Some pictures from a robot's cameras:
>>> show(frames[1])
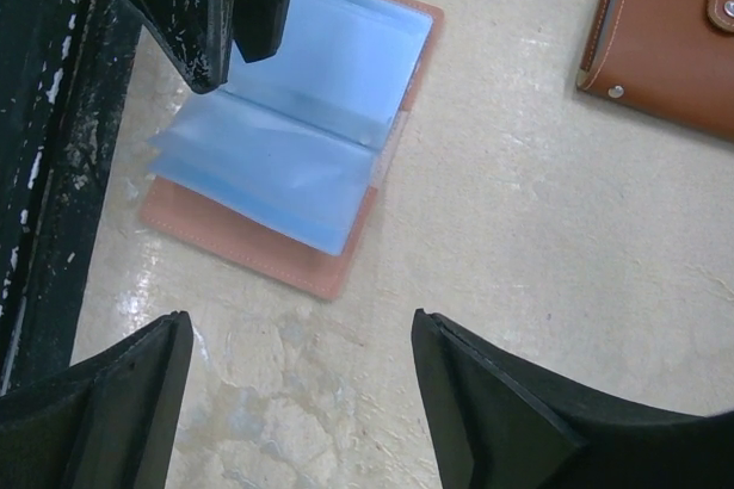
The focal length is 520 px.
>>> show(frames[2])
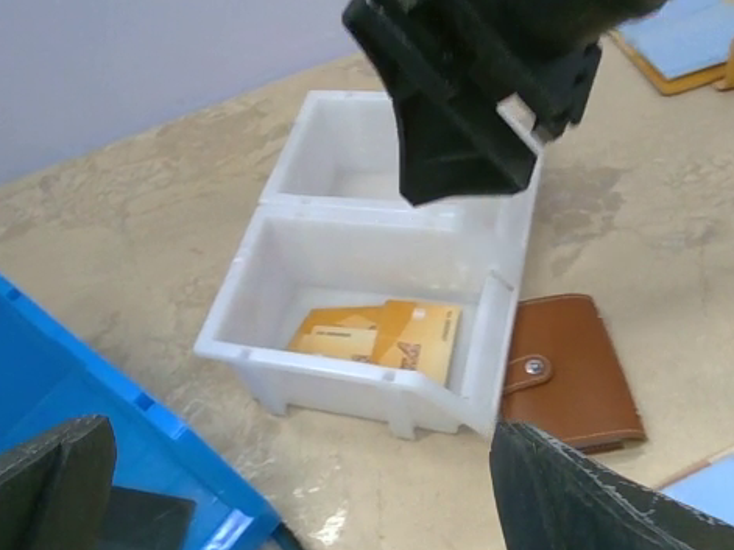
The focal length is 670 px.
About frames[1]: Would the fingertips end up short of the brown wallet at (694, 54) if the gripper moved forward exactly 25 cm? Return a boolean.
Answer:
false
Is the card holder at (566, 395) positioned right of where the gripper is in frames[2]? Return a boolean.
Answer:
true
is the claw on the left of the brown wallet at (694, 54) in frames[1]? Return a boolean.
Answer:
true
